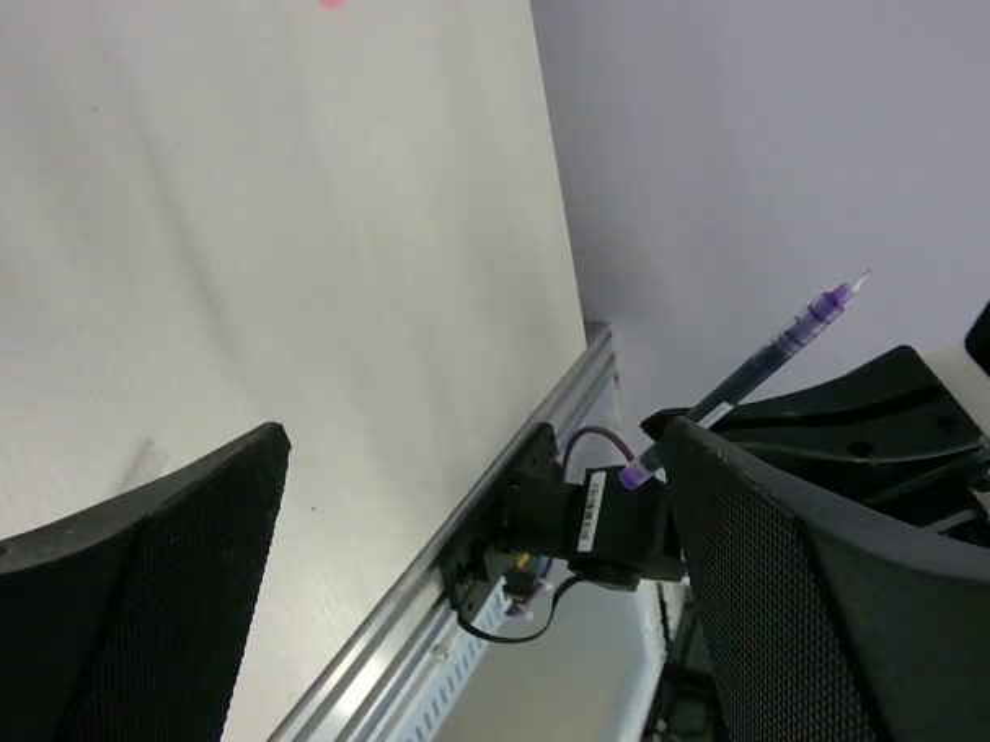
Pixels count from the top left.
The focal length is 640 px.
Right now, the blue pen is 142 mm from the gripper tips.
